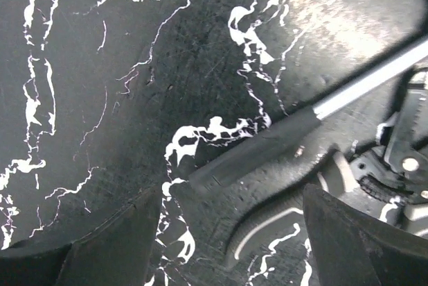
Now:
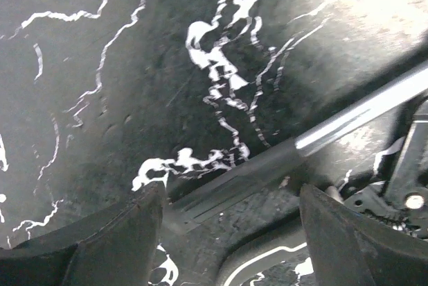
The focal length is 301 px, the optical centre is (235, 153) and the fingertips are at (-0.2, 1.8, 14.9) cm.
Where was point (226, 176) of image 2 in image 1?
[248, 145]
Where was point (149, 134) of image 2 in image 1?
[187, 102]
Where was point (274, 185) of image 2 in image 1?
[289, 153]
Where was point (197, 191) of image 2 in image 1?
[221, 158]
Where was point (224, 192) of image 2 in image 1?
[244, 160]
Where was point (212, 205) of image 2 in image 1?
[233, 173]
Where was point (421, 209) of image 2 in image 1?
[415, 172]
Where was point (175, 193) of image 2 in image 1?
[202, 159]
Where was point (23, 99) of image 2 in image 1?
[83, 68]
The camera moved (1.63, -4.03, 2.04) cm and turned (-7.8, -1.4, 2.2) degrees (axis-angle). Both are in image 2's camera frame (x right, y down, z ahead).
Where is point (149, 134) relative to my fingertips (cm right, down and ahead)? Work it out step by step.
Match in image 1: (187, 102)
Lens distortion: small
With the camera's turn undone = (187, 102) rotated by (7.8, 1.4, -2.2) degrees = (190, 61)
Parallax in y = 61 − 134 = -73 px
Pixels from centre = 61 − 153 = -92 px
Depth = (focal length × move down − pixels from centre × move ahead) ÷ parallax = (301 × (-4.03) − (-92) × 2.04) ÷ (-73) = (-1213.03 − (-187.68)) ÷ (-73) = -1025.35 ÷ (-73) = 14.0 cm
Right of the camera = (x − centre x) × depth ÷ focal length = (149 − 235) × 14.0 ÷ 301 = -4.0 cm
Down from the camera = (y − centre y) × depth ÷ focal length = (134 − 153) × 14.0 ÷ 301 = -0.9 cm
From the fingertips = (right, down, depth) − fingertips = (-4.0, -0.9, 14.0) − (-0.2, 1.8, 14.9) = (-3.8, -2.7, -0.9) cm
Would closing now pinch that exact spot? no
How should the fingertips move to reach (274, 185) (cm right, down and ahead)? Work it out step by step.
Match in image 1: (289, 153)
Lens distortion: small
With the camera's turn undone = (289, 153) rotated by (7.8, 1.4, -2.2) degrees = (296, 109)
Parallax in y = 109 − 185 = -76 px
Pixels from centre = 109 − 153 = -44 px
Depth = (focal length × move down − pixels from centre × move ahead) ÷ parallax = (301 × (-4.03) − (-44) × 2.04) ÷ (-76) = (-1213.03 − (-89.76)) ÷ (-76) = -1123.27 ÷ (-76) = 14.8 cm
Right of the camera = (x − centre x) × depth ÷ focal length = (274 − 235) × 14.8 ÷ 301 = 1.9 cm
Down from the camera = (y − centre y) × depth ÷ focal length = (185 − 153) × 14.8 ÷ 301 = 1.6 cm
From the fingertips = (right, down, depth) − fingertips = (1.9, 1.6, 14.8) − (-0.2, 1.8, 14.9) = (2.1, -0.2, -0.1) cm
Would closing now pinch that exact spot? maybe
